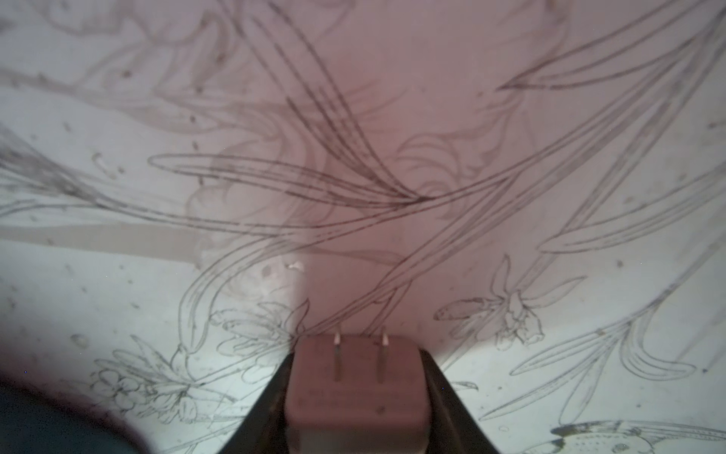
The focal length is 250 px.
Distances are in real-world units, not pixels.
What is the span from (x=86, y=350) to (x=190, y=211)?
7.6 cm

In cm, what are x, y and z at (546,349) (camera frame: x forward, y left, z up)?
(9.4, -7.0, -4.3)

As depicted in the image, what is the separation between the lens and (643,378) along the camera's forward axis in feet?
0.33

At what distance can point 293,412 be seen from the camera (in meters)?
0.07

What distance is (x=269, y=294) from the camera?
0.271 feet

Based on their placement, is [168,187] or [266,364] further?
[266,364]

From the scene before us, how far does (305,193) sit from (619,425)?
0.17 metres

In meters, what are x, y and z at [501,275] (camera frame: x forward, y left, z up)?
(0.080, -0.045, -0.015)

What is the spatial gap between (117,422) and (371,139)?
15.9cm

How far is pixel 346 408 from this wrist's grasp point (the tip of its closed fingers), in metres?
0.02

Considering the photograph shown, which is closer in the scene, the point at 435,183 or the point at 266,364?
the point at 435,183

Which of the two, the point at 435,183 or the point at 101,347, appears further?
the point at 101,347

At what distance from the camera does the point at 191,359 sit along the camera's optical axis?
0.10 metres

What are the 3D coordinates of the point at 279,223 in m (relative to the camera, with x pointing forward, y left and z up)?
(0.072, 0.022, 0.000)

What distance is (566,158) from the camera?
0.212 ft

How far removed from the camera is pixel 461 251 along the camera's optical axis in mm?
76

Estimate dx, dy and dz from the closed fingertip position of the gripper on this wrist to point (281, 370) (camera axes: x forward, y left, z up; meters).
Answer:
(-0.012, 0.025, 0.006)

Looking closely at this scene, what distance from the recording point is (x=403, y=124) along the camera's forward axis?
0.06 m

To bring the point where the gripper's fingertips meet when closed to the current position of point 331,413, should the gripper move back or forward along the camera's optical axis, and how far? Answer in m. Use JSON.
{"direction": "back", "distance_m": 0.025}

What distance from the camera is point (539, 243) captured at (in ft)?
0.25

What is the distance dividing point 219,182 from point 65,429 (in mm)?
130

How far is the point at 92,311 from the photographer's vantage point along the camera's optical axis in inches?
3.40

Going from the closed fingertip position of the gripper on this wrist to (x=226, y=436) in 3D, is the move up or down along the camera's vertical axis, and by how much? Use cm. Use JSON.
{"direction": "down", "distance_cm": 4.1}

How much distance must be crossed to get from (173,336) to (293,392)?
5.1cm
